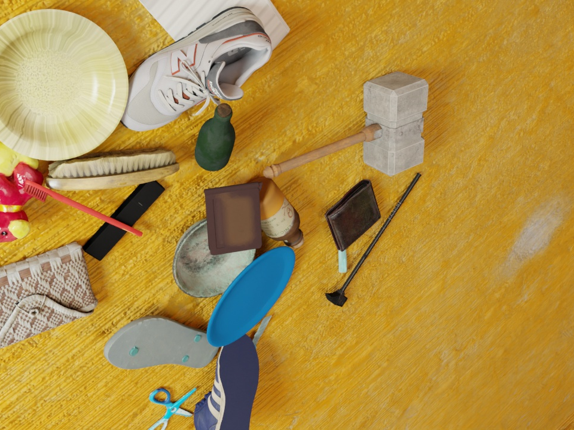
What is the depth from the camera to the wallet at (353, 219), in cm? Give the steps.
Edges: (368, 179), (338, 250)
True size across the line of sight ≈ 15.0 cm
Apparent size = √((368 - 338)² + (250 - 179)²) = 77 px
Focal length ≈ 550 px
Depth = focal length · true size / apparent size = 550 · 15.0 / 77 = 107.1 cm
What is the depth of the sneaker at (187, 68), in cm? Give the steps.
Edges: (122, 122), (266, 33)
True size across the line of sight ≈ 22.4 cm
Apparent size = √((266 - 122)² + (122 - 33)²) = 169 px
Depth = focal length · true size / apparent size = 550 · 22.4 / 169 = 72.9 cm
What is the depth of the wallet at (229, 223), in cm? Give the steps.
Edges: (233, 185), (233, 252)
True size across the line of sight ≈ 10.7 cm
Apparent size = 252 - 185 = 67 px
Depth = focal length · true size / apparent size = 550 · 10.7 / 67 = 87.8 cm
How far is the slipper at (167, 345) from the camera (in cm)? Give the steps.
Edges: (104, 350), (218, 348)
True size across the line of sight ≈ 20.0 cm
Apparent size = √((218 - 104)² + (350 - 348)²) = 114 px
Depth = focal length · true size / apparent size = 550 · 20.0 / 114 = 96.5 cm
